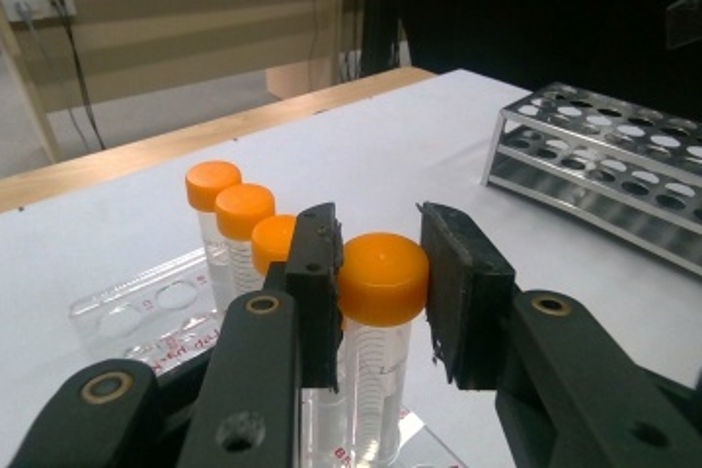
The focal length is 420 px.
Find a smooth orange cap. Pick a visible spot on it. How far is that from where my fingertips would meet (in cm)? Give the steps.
Where the fingertips would meet: pixel (372, 241), depth ≈ 11.2 cm
Smooth orange cap: pixel (213, 176), depth ≈ 15.8 cm
Ahead = object depth − fingertip depth = 15.8 − 11.2 = 4.6 cm
Right of the fingertips ≈ -5.5 cm
Down from the fingertips ≈ -2.3 cm
Straight-line distance = √(ahead² + right² + down²) = √(4.6² + (-5.5)² + (-2.3)²) = 7.5 cm
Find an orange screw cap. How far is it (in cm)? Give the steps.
Pixel: (244, 201)
Opposite edges: (215, 212), (273, 212)
Size in the image = 273 − 215 = 58 px
Physical size ≈ 2.0 cm
Depth = focal length × physical size / size in the image = 420 × 2.0 / 58 = 14.5 cm
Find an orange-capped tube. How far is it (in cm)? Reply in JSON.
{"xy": [385, 270], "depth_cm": 9.4}
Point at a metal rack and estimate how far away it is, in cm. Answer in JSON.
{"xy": [656, 160], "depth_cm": 28.2}
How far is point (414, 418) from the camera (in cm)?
21.1
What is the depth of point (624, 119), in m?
0.332
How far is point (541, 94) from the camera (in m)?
0.362
